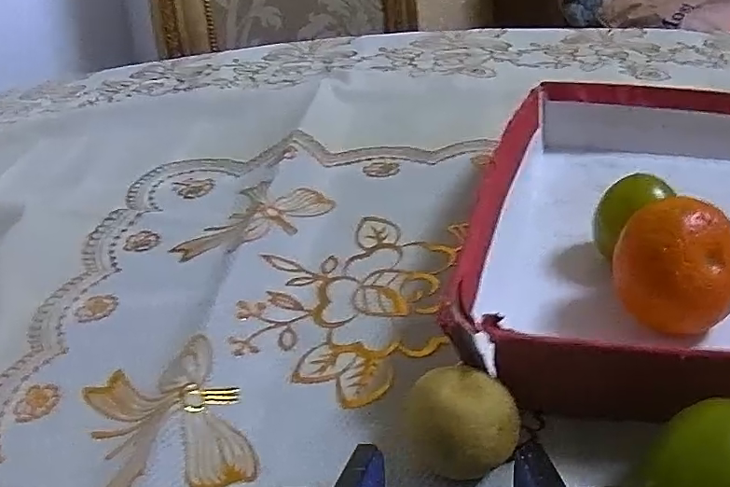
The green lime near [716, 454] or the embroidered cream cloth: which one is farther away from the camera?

The embroidered cream cloth.

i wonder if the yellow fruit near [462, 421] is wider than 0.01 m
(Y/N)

Y.

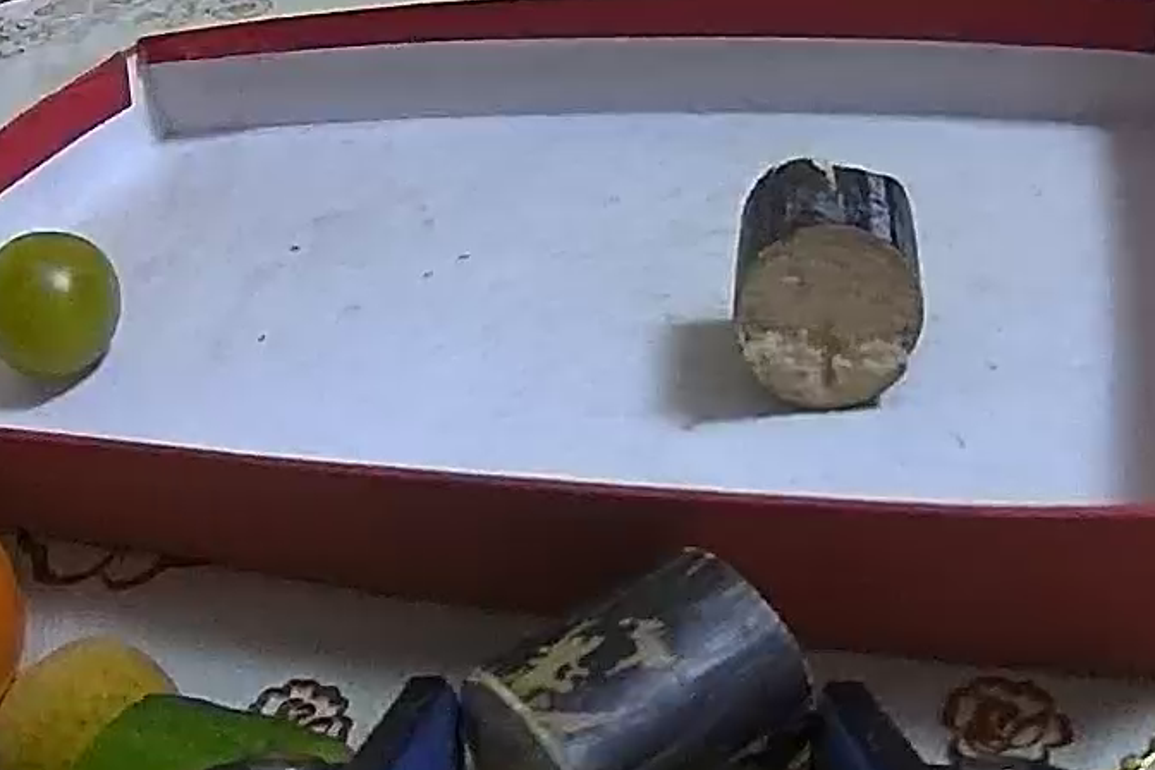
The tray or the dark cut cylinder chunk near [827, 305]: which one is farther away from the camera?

The tray.

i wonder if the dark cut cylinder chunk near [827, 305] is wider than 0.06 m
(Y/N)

N.

